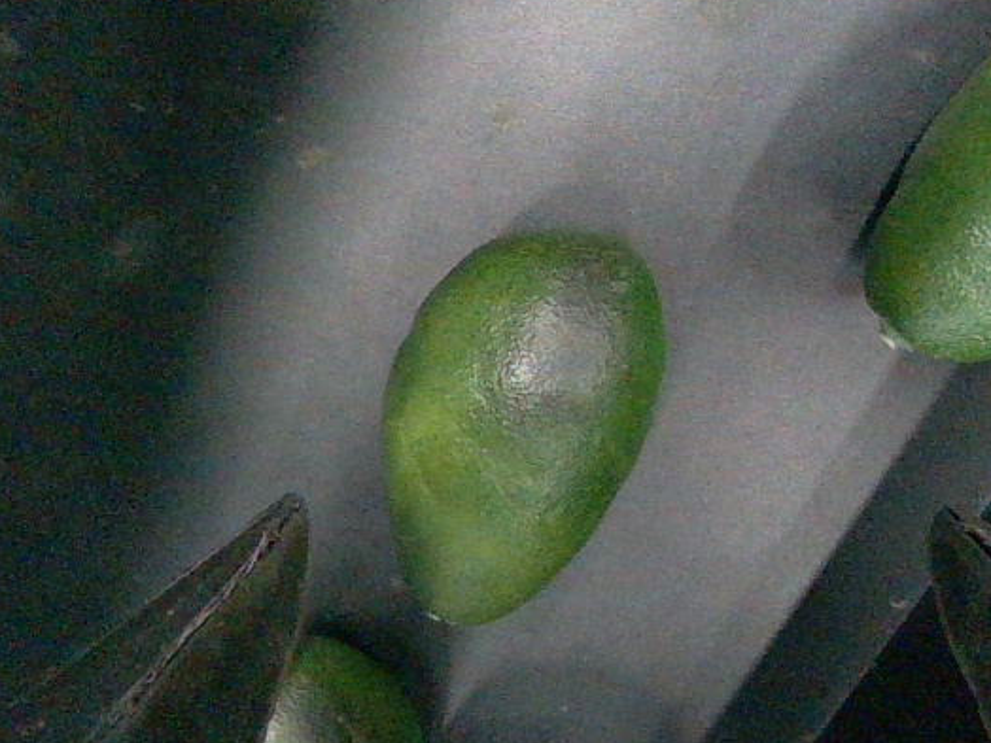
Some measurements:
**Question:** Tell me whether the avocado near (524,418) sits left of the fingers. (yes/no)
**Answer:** yes

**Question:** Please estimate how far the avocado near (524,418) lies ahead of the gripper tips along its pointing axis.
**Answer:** 0.040 meters

